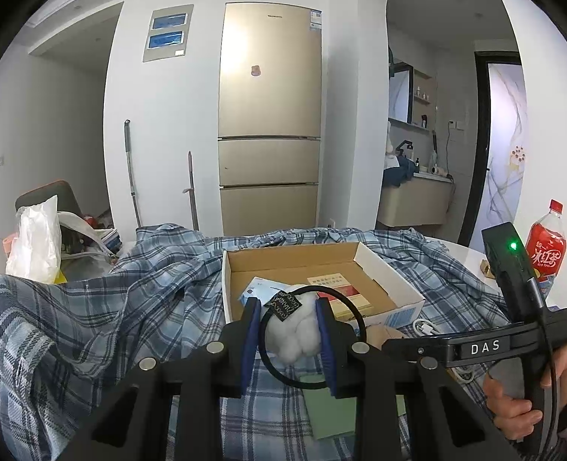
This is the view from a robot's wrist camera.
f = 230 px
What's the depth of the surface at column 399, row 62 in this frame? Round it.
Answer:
1.5 m
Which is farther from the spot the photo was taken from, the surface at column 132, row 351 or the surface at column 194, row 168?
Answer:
the surface at column 194, row 168
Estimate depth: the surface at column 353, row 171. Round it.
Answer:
1.3 m
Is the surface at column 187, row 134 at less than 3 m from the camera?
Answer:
yes
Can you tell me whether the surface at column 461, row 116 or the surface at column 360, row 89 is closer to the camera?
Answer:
the surface at column 360, row 89
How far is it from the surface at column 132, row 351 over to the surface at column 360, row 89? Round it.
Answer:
1.5 m
